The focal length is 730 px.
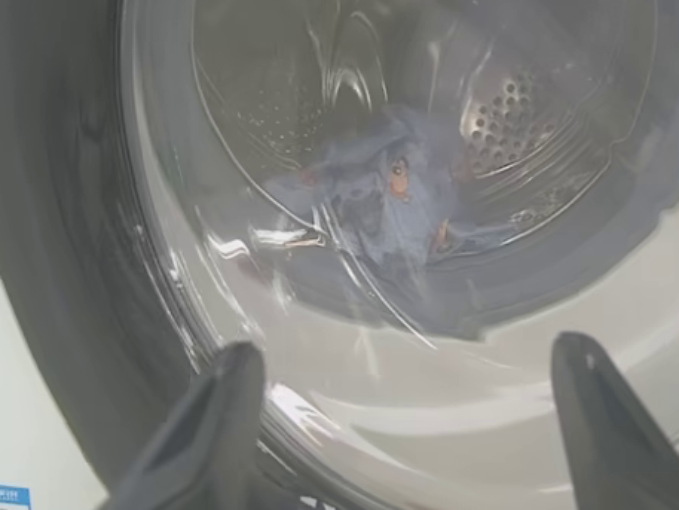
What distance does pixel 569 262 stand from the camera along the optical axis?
442 mm

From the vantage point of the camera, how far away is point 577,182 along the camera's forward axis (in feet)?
1.424

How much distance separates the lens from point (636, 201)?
0.417 meters

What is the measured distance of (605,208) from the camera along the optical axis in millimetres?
428

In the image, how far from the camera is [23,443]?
0.505 m

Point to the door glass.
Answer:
(385,199)

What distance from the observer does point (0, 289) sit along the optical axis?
17.38 inches
